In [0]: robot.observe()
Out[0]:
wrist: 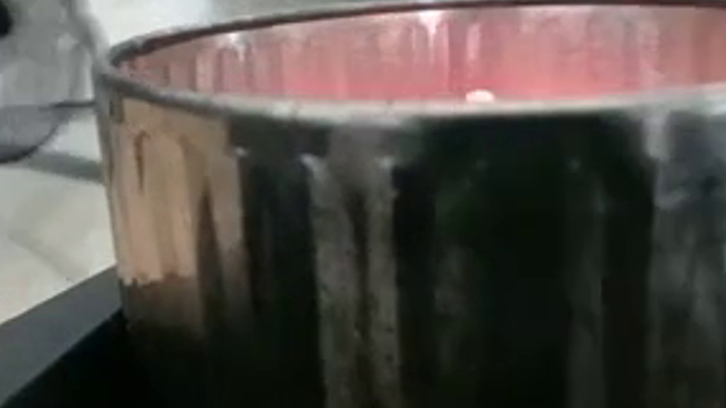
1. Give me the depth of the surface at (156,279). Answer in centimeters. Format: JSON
{"estimate_cm": 7.3}
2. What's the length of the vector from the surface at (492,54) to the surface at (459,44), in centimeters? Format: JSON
{"estimate_cm": 0.5}
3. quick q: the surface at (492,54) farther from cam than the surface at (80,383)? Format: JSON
{"estimate": true}
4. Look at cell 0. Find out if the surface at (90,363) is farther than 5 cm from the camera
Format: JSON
{"estimate": true}
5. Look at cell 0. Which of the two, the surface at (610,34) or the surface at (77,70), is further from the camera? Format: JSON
{"estimate": "surface at (77,70)"}
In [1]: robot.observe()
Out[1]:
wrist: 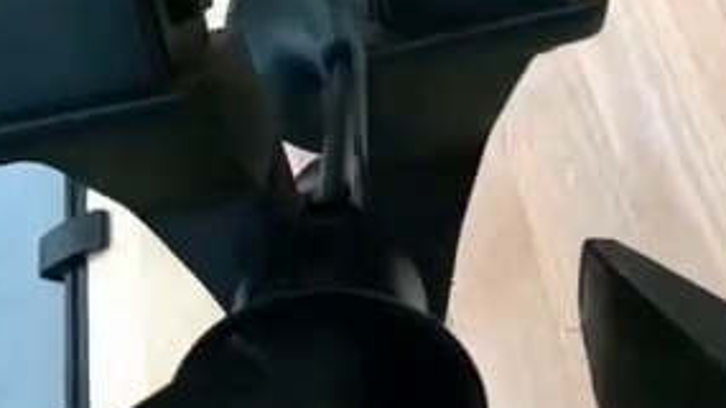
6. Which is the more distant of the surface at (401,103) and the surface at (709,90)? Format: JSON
{"estimate": "surface at (709,90)"}
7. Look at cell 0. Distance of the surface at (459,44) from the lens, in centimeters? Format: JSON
{"estimate_cm": 12.1}
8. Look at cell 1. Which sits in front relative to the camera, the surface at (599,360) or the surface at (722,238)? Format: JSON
{"estimate": "surface at (599,360)"}
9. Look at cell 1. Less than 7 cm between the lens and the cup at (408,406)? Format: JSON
{"estimate": false}
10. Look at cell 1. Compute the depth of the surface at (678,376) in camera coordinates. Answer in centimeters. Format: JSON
{"estimate_cm": 7.7}
